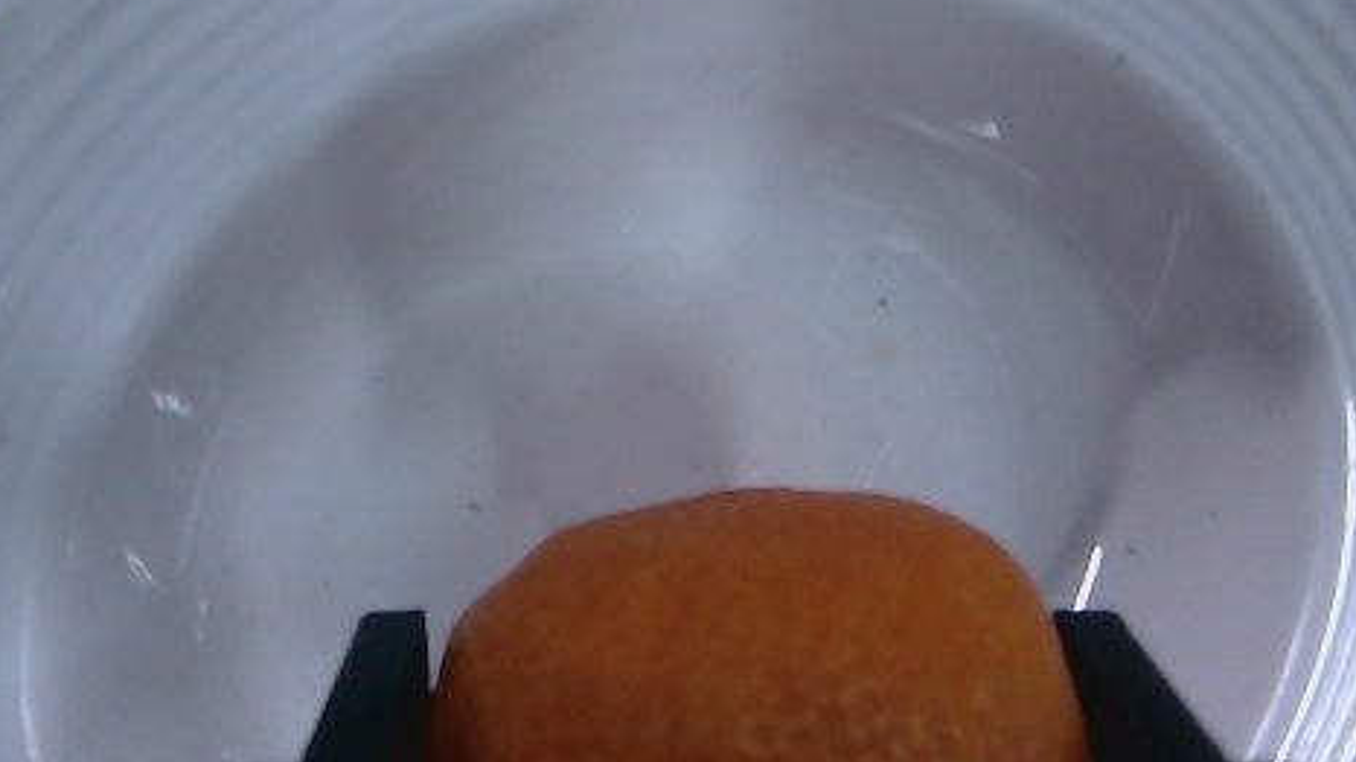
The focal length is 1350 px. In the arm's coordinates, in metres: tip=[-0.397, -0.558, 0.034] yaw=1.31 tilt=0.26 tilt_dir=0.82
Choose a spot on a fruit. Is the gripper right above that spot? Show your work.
Fruit: pixel (749, 693)
Spot straight below the gripper: (666, 555)
Error right in the image: about -0.008 m (as if seen from straight overhead; perspective puts the point's pixel right of the landing spot)
Error up in the image: about 0.021 m (as if seen from straight overhead; perspective puts the point's pixel below the landing spot)
Image right, in the arm's axes = (cos(yaw), sin(yaw)) = (cos(1.31), sin(1.31)) = (0.258, 0.966)
Image up, in the arm's axes = (-sin(yaw), cos(yaw)) = (-0.966, 0.258)
Move = error right * image right + error up * image up = -0.008 * (0.258, 0.966) + 0.021 * (-0.966, 0.258) = (-0.022, -0.002) m
New position = tip + move = (-0.397, -0.558) + (-0.022, -0.002) = (-0.419, -0.560) m
Length of the move = sqrt((-0.022)^2 + (-0.002)^2) = 0.022 m
Lined up (within 0.02 m)? 0.022 >= 0.02, so no
